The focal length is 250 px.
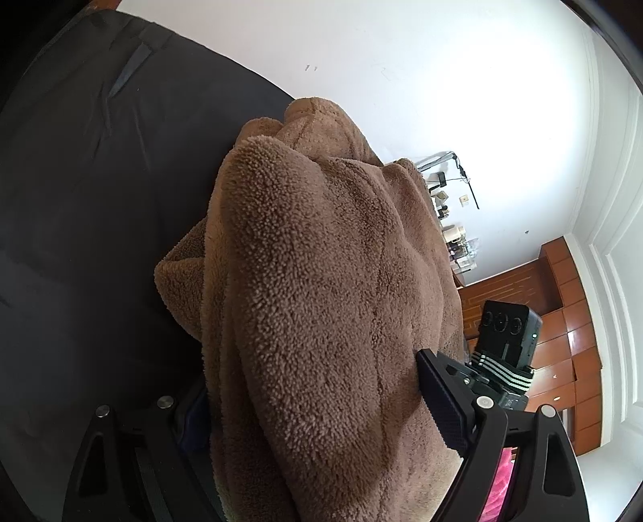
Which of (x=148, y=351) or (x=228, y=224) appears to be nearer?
(x=228, y=224)

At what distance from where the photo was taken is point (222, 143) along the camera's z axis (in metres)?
0.155

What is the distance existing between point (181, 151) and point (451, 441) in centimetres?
20.1

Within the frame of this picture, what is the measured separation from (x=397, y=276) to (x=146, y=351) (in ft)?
0.357

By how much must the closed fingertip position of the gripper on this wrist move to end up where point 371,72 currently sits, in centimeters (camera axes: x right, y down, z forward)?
(28.1, -123.2, 89.4)

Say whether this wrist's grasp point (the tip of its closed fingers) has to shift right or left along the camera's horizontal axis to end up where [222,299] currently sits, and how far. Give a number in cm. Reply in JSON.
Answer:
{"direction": "left", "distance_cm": 3.0}

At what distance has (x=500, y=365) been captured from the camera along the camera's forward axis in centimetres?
18.2

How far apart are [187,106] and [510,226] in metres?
3.349

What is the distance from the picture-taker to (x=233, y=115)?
0.569 ft

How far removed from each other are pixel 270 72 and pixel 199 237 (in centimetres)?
146.9

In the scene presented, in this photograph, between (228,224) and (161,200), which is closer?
(228,224)

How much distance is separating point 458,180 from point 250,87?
213.3cm

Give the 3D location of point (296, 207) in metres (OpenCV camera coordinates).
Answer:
(-0.007, -0.021, 0.067)

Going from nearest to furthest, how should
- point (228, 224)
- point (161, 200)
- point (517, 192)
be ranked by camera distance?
1. point (228, 224)
2. point (161, 200)
3. point (517, 192)

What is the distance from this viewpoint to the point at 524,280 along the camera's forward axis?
3.185 metres

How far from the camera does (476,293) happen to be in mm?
3681

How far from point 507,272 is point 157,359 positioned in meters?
4.670

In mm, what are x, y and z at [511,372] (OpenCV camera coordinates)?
(178, 85, 173)

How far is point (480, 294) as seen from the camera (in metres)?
3.639

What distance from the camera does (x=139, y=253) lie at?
0.299 feet

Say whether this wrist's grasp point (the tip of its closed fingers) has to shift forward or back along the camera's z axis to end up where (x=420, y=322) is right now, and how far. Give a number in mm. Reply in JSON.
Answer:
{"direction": "back", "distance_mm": 25}

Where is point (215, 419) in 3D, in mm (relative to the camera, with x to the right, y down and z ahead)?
(-37, 47, 70)

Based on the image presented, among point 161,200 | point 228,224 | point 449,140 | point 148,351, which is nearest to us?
point 228,224

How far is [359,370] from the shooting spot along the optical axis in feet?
0.235

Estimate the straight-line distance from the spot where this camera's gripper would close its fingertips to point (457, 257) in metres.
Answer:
2.879

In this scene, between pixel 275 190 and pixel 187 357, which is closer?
pixel 275 190

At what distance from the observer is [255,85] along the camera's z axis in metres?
0.221
